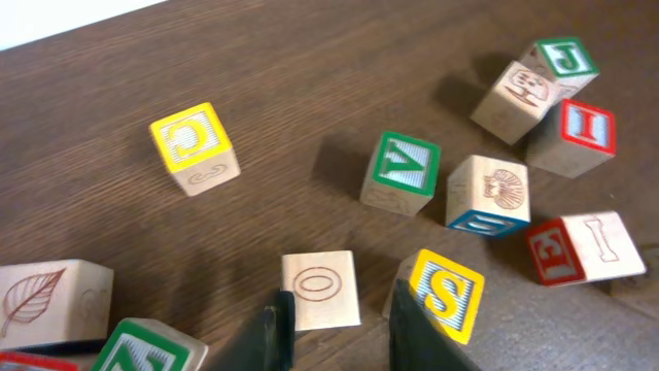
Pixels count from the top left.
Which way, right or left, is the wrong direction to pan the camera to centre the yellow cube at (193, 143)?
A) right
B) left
A) right
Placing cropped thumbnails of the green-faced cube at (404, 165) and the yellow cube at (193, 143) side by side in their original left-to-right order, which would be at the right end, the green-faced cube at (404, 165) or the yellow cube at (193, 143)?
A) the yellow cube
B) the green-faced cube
B) the green-faced cube
